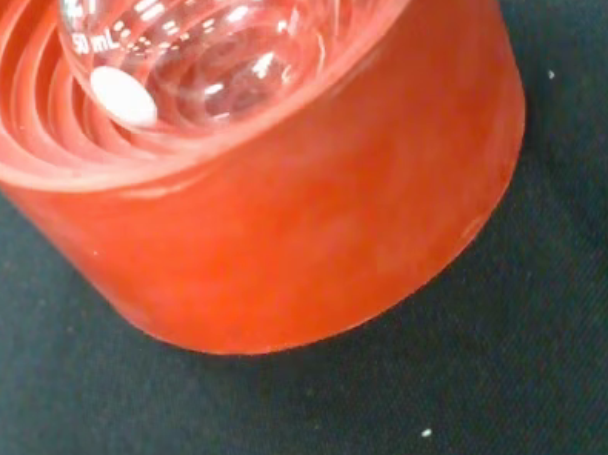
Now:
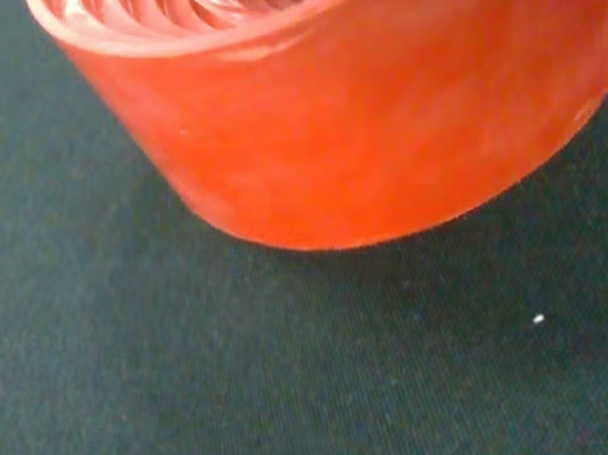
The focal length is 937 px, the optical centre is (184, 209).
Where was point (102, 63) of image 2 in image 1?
[16, 191]
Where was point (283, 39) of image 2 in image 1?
[179, 181]
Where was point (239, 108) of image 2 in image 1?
[143, 236]
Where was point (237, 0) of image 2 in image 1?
[147, 124]
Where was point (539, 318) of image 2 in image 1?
[427, 433]
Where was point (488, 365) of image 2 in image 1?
out of view
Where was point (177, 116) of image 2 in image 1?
[88, 239]
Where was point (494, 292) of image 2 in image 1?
[388, 404]
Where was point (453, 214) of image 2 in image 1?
[353, 324]
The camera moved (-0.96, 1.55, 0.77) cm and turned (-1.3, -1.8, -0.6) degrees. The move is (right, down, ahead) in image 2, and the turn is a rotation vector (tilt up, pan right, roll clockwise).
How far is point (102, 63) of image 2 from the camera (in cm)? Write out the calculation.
Same point in image 1: (16, 191)
Lens distortion: small
Without the rotation = (16, 191) rotated by (1.3, 1.8, 0.6) degrees = (46, 168)
Disparity in y = 168 − 63 = 105 px
Pixels from centre = 168 − 209 = -41 px
Depth = (focal length × move down − pixels from centre × move ahead) ÷ disparity = (937 × 1.55 − (-41) × 0.77) ÷ 105 = (1452.35 − (-31.57)) ÷ 105 = 1483.92 ÷ 105 = 14.1 cm
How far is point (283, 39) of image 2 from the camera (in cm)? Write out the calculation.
Same point in image 1: (179, 181)
Lens distortion: small
Without the rotation = (179, 181) rotated by (1.3, 1.8, 0.6) degrees = (209, 160)
Disparity in y = 160 − 39 = 121 px
Pixels from centre = 160 − 209 = -49 px
Depth = (focal length × move down − pixels from centre × move ahead) ÷ disparity = (937 × 1.55 − (-49) × 0.77) ÷ 121 = (1452.35 − (-37.73)) ÷ 121 = 1490.08 ÷ 121 = 12.3 cm
